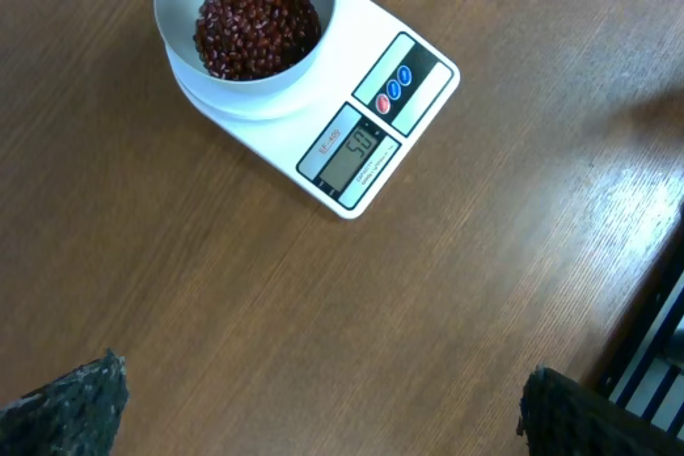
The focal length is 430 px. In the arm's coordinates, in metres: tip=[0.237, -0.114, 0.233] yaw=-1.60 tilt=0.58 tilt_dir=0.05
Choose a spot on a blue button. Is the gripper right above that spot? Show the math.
Blue button: at (404, 74)
Where the gripper would land: (344, 316)
Gap right in the picture ≈ 0.046 m
Gap up in the picture ≈ 0.191 m
Picture right, in the arm's axes = (cos(yaw), sin(yaw)) = (cos(-1.60), sin(-1.60)) = (-0.029, -1.000)
Picture up, in the arm's axes = (-sin(yaw), cos(yaw)) = (1.000, -0.029)
Move = gap right * picture right + gap up * picture up = 0.046 * (-0.029, -1.000) + 0.191 * (1.000, -0.029) = (0.190, -0.052) m
Target = tip + move = (0.237, -0.114) + (0.190, -0.052) = (0.427, -0.166) m
Length of the move = sqrt(0.190^2 + (-0.052)^2) = 0.197 m
Lined up (within 0.02 m)? 0.197 >= 0.02, so no
